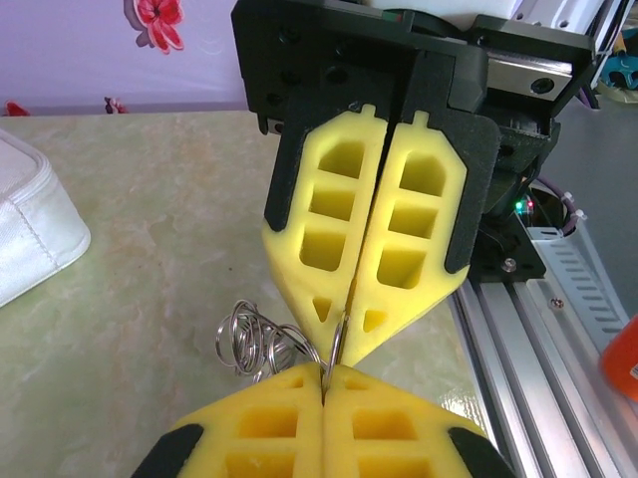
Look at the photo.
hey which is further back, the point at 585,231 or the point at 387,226 The point at 585,231
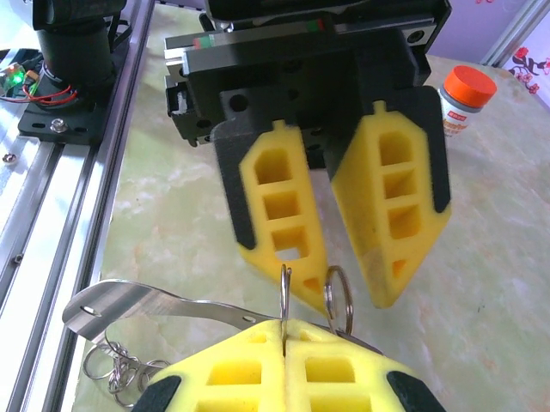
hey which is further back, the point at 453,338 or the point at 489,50 The point at 489,50
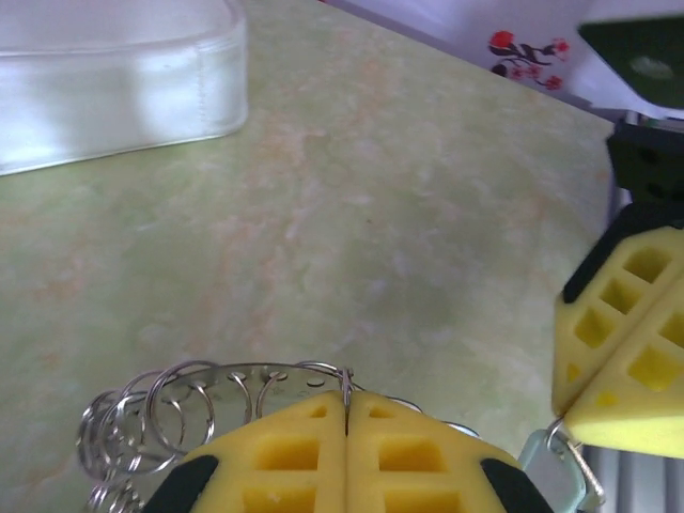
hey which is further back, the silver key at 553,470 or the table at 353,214 The table
